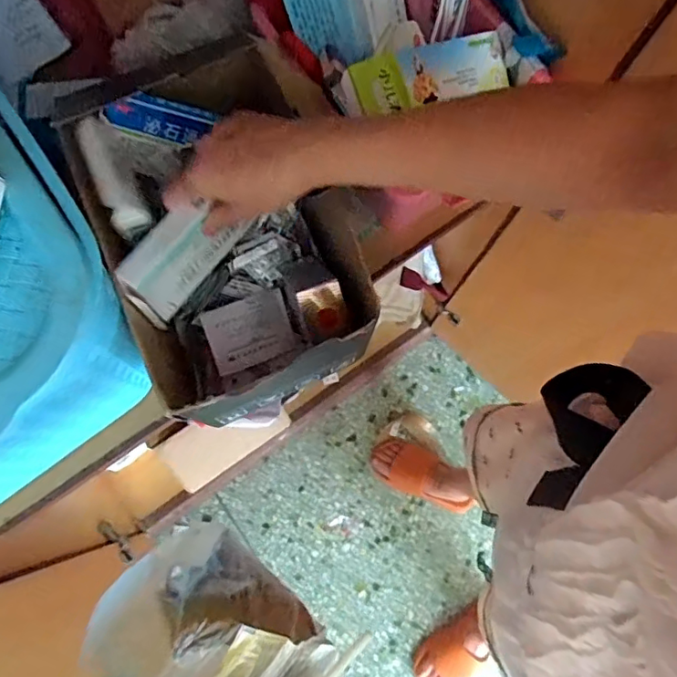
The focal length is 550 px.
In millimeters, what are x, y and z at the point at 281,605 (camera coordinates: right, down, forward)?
(-36, 170, 349)

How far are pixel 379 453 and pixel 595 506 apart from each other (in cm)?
96.6

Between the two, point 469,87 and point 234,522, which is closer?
point 469,87

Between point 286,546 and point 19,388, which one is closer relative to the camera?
point 19,388

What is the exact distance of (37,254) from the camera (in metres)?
0.360

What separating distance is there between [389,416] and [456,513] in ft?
0.856

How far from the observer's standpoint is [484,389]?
4.276ft

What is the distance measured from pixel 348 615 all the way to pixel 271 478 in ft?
1.094

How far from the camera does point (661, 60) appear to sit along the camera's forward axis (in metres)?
0.402

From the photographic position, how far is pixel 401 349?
4.309 feet

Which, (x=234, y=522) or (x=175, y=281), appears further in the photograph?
(x=234, y=522)

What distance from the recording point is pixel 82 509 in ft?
3.506

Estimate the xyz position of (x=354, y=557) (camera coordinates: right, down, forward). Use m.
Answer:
(0.035, 0.485, 1.209)

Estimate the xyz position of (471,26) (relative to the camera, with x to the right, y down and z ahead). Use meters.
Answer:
(0.127, -0.297, 0.522)

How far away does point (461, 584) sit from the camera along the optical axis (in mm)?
1204

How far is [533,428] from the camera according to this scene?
500 millimetres

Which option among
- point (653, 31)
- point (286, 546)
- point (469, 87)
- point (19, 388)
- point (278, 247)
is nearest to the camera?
point (19, 388)

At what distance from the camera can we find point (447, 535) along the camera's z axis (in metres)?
1.224

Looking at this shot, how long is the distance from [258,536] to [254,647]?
94.6 cm

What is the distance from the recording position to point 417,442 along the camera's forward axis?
4.147 ft

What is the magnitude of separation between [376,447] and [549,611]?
0.955 metres

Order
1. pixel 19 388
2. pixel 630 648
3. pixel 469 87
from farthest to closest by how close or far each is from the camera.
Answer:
pixel 469 87 > pixel 19 388 > pixel 630 648

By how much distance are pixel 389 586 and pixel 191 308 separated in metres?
0.901
